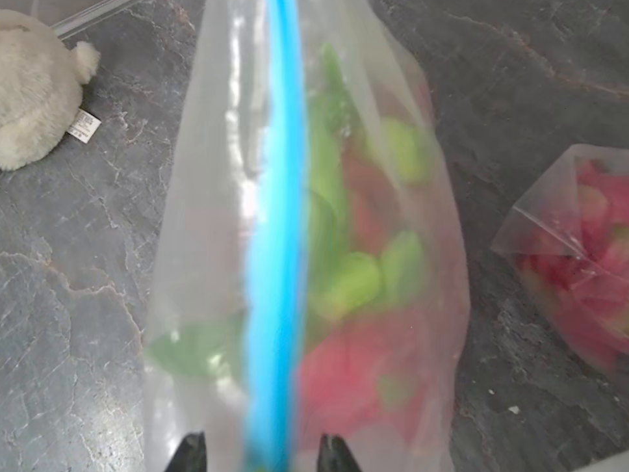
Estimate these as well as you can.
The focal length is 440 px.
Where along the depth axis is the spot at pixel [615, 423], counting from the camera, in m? 0.315 metres.
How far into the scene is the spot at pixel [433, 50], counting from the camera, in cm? 40.7 centimetres.
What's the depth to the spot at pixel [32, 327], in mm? 346 millimetres.
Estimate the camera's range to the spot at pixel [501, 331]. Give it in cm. 33.4 centimetres.
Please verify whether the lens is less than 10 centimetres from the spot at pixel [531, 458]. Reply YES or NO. NO.
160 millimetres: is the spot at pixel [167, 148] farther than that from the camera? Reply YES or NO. YES.
